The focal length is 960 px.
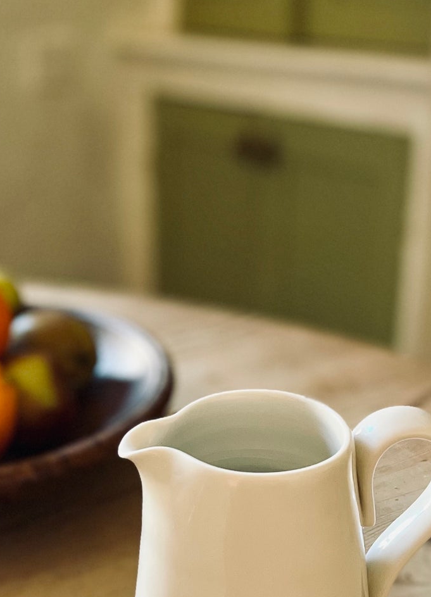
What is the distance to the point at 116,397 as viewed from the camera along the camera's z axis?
769 mm

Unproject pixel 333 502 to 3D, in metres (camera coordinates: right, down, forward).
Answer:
(0.05, 0.09, 0.44)

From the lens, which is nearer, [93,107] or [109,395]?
[109,395]

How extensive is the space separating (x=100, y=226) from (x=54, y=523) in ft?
5.62

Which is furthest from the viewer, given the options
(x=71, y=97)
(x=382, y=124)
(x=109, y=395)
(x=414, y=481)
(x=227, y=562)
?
(x=71, y=97)

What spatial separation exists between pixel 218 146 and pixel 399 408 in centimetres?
170

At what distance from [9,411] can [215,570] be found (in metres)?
0.27

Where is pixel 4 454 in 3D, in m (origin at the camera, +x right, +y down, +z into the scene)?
(-0.15, 0.11, 0.68)

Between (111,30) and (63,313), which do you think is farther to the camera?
(111,30)

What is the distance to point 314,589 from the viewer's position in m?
0.44

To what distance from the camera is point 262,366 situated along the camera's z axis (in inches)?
36.0

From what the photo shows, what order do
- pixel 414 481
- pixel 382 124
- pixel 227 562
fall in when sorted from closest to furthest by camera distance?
pixel 227 562
pixel 414 481
pixel 382 124

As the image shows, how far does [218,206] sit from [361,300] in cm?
43

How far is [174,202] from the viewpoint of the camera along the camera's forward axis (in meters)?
2.29

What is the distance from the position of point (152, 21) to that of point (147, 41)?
14cm

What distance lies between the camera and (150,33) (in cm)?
224

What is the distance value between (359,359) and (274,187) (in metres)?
1.13

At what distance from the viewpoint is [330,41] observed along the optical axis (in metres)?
1.94

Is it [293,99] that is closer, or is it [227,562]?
[227,562]

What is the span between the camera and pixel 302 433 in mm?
490

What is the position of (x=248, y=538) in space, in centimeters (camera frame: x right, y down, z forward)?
(1, 10, 42)

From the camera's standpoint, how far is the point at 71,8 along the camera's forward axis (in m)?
2.16

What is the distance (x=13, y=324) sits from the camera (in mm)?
765
